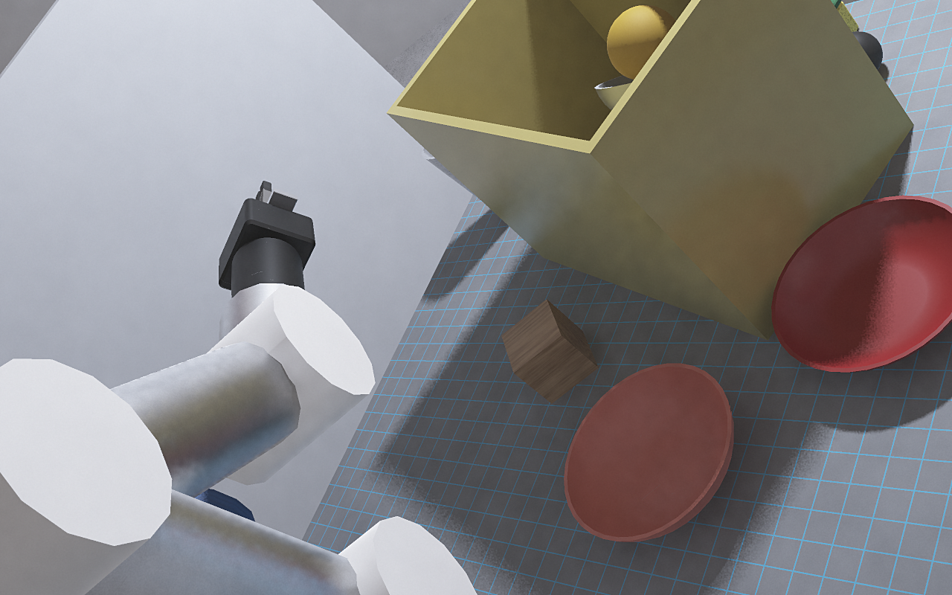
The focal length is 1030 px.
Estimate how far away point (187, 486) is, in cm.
51.6
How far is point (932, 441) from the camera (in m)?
0.622
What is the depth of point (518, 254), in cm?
103.8
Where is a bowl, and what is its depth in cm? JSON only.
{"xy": [868, 285], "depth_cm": 71.5}
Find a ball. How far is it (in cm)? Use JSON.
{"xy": [637, 37], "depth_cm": 76.9}
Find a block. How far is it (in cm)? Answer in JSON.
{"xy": [549, 352], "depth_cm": 84.2}
